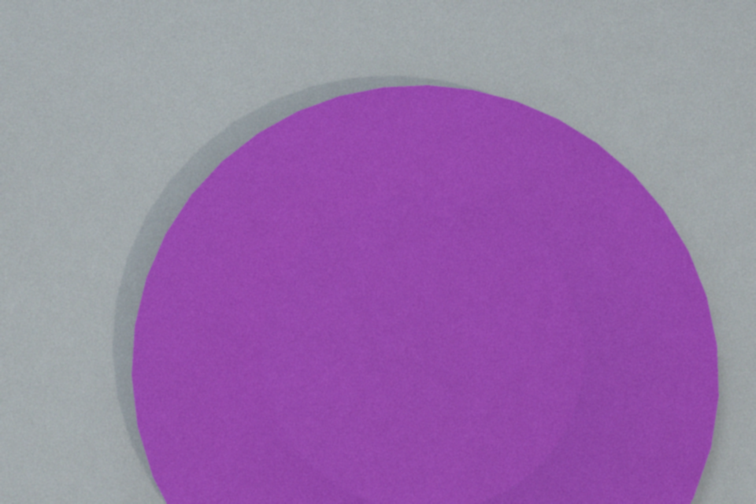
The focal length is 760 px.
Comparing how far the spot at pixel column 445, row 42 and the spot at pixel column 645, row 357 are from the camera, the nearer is the spot at pixel column 645, row 357.
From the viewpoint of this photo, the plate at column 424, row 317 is 285 mm away.
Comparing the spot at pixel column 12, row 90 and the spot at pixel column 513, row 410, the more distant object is the spot at pixel column 12, row 90.
